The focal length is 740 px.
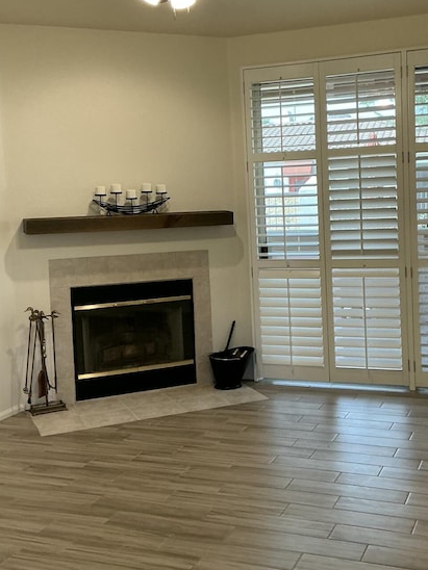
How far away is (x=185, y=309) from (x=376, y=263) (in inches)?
57.7

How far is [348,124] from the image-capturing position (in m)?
5.10

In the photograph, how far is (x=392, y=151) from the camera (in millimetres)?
4999

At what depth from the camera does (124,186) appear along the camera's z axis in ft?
17.5

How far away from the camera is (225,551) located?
9.97 ft

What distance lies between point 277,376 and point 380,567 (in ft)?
9.13

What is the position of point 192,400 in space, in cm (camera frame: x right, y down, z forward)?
(-15, 81, 523)

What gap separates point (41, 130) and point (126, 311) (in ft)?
4.64

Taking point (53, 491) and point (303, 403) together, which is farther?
point (303, 403)

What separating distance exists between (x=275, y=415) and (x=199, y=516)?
4.95 feet

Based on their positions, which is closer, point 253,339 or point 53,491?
point 53,491

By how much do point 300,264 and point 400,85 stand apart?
144 cm

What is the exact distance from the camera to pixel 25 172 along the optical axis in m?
5.11

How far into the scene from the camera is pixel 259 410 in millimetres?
4933

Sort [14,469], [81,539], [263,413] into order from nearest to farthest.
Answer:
[81,539], [14,469], [263,413]

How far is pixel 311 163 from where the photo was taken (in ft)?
17.2

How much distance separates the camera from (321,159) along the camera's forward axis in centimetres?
521

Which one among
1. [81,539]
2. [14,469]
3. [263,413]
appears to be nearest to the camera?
[81,539]

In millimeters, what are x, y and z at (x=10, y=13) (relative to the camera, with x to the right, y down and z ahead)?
(-1267, -1703, 4637)

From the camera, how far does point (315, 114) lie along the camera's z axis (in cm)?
520

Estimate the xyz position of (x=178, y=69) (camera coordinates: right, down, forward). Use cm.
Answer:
(-26, -158, 537)

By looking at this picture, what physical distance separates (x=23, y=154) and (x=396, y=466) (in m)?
3.17
